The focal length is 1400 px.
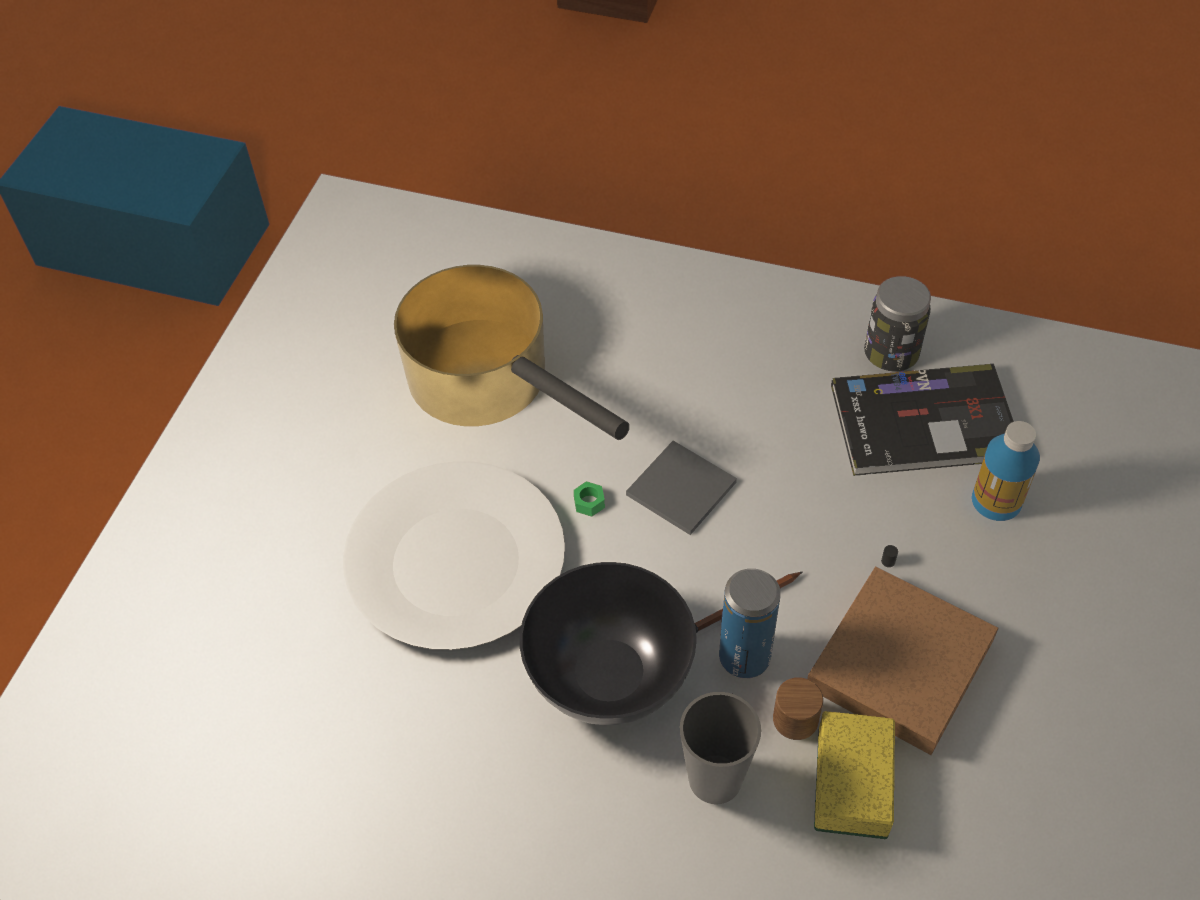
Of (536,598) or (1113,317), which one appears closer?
(536,598)

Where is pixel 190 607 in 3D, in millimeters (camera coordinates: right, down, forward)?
(-435, 167, 1485)

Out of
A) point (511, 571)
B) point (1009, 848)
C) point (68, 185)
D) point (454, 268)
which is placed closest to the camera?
point (1009, 848)

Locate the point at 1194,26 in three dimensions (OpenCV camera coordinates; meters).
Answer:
(1.423, -1.014, 3.345)

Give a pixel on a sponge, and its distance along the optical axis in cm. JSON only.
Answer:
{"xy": [855, 775], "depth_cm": 131.3}

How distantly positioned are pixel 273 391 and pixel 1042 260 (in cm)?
183.2

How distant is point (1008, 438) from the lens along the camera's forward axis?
144.0 centimetres

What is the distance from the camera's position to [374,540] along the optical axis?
1.515 meters

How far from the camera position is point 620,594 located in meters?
1.441

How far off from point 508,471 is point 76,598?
1.579 feet

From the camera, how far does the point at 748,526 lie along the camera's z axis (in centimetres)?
152.9

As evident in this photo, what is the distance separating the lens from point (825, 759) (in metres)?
1.323

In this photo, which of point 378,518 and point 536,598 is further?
point 378,518

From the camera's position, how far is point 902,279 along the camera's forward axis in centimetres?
160.2

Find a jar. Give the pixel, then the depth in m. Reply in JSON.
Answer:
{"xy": [898, 323], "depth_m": 1.584}

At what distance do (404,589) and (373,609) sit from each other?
46 millimetres

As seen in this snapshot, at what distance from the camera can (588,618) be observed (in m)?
1.447

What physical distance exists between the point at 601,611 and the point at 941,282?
166.7cm

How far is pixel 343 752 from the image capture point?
138.2cm
